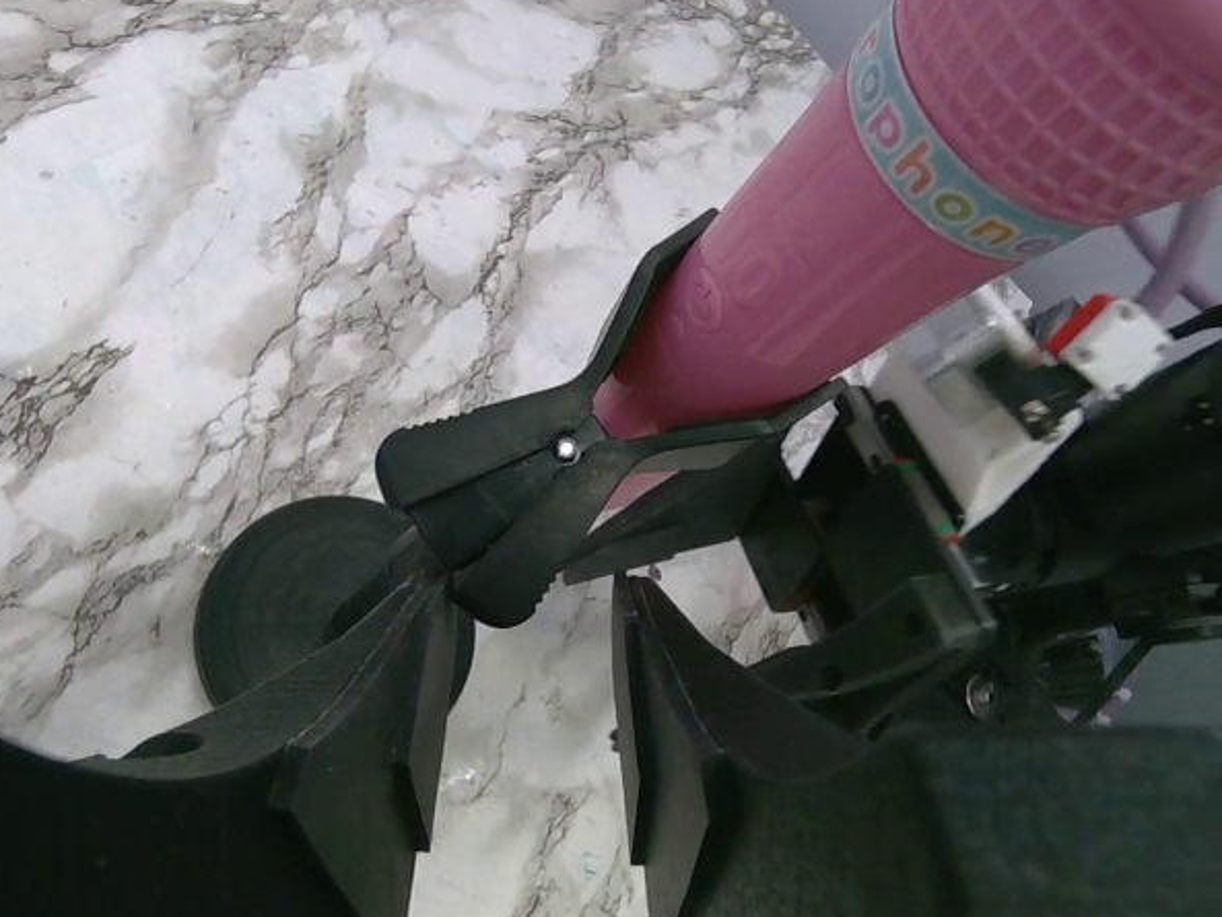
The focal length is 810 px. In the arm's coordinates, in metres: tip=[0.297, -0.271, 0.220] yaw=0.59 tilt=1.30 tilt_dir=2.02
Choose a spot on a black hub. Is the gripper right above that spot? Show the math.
Black hub: at (277, 590)
Going straight down, the gripper lands at: (322, 719)
Error right in the image ≈ -0.025 m
Error up in the image ≈ 0.046 m
Image right, in the arm's axes = (cos(yaw), sin(yaw)) = (cos(0.59), sin(0.59)) = (0.831, 0.556)
Image up, in the arm's axes = (-sin(yaw), cos(yaw)) = (-0.556, 0.831)
Move = error right × image right + error up × image up = -0.025 × (0.831, 0.556) + 0.046 × (-0.556, 0.831) = (-0.046, 0.024) m
Goal = tip + move = (0.297, -0.271) + (-0.046, 0.024) = (0.251, -0.247) m
Distance to move = √((-0.046)² + 0.024²) = 0.052 m
Lined up (within 0.02 m)? 0.052 ≥ 0.02, so no
